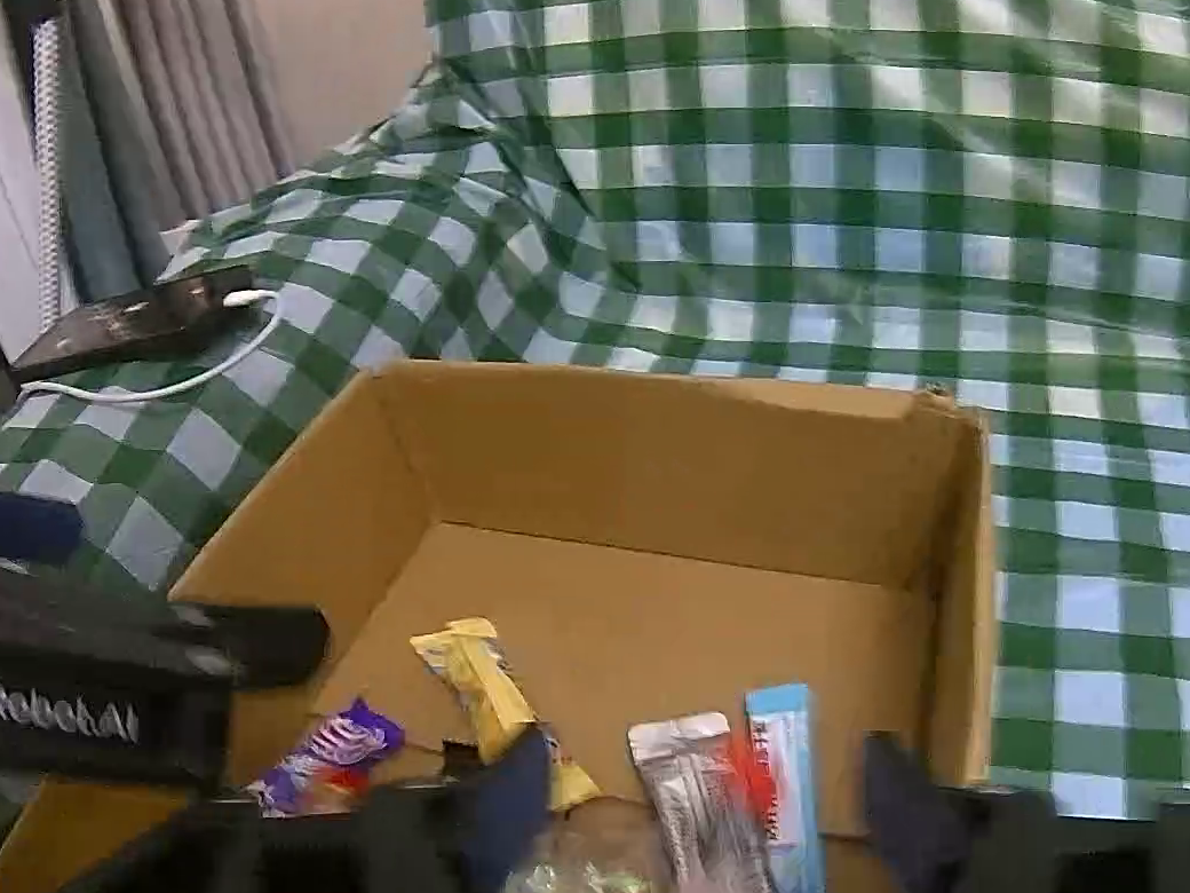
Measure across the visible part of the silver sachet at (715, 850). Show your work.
Physical size ~ 3.4 cm
Edge pixels: (668, 860), (764, 841)
Size in pixels = sqrt((764 - 668)**2 + (860 - 841)**2) = 98 px
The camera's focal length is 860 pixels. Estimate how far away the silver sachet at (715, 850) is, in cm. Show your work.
Depth = focal length * physical size / size in pixels = 860 * 3.4 / 98 = 29.8 cm
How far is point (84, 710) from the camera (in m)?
0.111
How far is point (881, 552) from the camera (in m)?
0.373
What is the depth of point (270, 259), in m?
0.445
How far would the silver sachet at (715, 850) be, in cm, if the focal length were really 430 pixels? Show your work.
Depth = focal length * physical size / size in pixels = 430 * 3.4 / 98 = 14.9 cm
